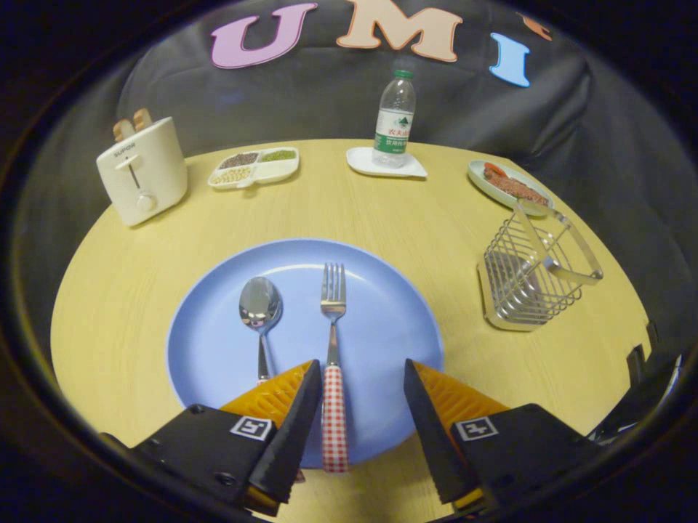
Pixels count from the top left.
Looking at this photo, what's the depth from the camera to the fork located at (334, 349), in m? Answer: ~0.158 m
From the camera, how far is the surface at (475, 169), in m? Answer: ~0.425 m
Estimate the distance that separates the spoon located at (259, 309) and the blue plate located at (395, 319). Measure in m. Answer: ~0.109 m
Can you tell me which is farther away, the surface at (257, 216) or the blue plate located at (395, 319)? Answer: the surface at (257, 216)
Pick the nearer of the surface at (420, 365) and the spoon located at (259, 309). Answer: the surface at (420, 365)
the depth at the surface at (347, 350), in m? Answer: ~0.166 m
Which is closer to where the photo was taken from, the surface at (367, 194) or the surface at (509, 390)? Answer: the surface at (509, 390)
